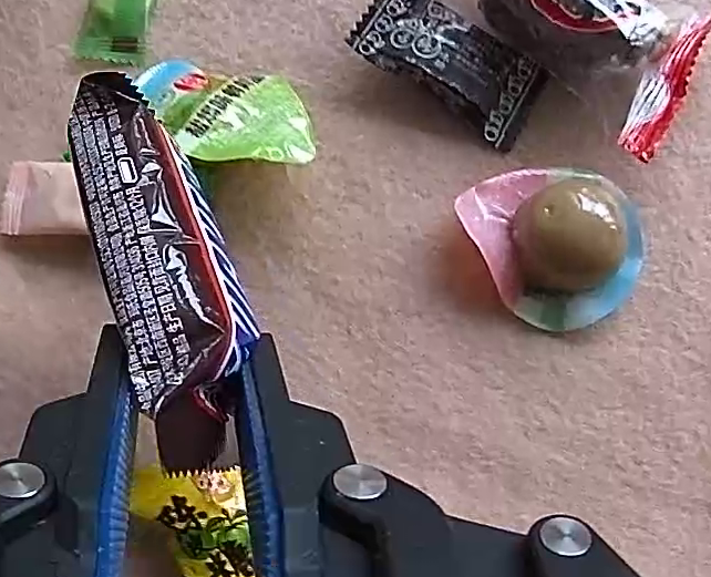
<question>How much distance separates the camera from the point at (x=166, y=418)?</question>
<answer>~10.0 centimeters</answer>
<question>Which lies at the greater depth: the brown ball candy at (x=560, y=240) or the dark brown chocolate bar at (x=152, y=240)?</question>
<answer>the brown ball candy</answer>
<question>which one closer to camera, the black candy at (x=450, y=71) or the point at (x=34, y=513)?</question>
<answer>the point at (x=34, y=513)</answer>
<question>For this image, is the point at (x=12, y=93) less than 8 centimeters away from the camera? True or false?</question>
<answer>false</answer>
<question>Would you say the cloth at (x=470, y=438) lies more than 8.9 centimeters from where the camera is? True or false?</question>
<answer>true</answer>
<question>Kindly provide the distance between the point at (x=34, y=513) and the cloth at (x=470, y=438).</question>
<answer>~11.0 centimeters</answer>
